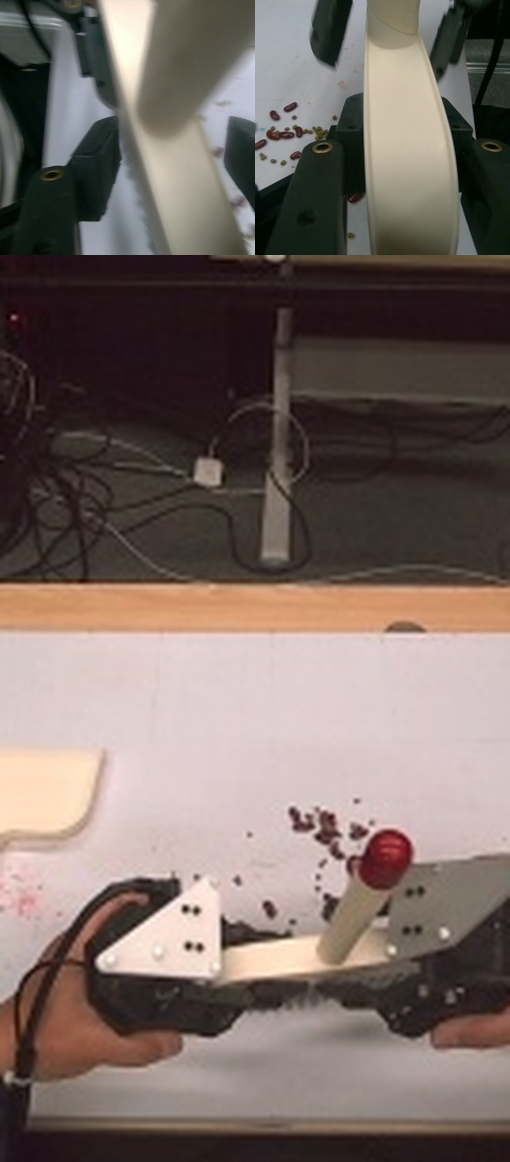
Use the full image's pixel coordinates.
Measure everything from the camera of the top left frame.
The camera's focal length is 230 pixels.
For the spot at pixel x=157, y=189 versus the spot at pixel x=68, y=100, closer to the camera is the spot at pixel x=157, y=189.
Of the two, the brush seen at x=179, y=179 and the spot at pixel x=4, y=203, the one nearest the camera is the brush seen at x=179, y=179.
The spot at pixel x=80, y=170 and the brush seen at x=179, y=179 sit about 3 cm from each other.
Relative to the camera, the spot at pixel x=173, y=175 sits at a depth of 8 cm.
Relative to the camera, the spot at pixel x=16, y=94 sits at a depth of 29 cm.
As the crow flies, the spot at pixel x=16, y=94 to the spot at pixel x=173, y=175 is 27 cm.
The 3D distance between the spot at pixel x=216, y=154 and the spot at pixel x=4, y=203 comes to 20 cm.
In camera coordinates, the spot at pixel x=80, y=170 has a depth of 7 cm.
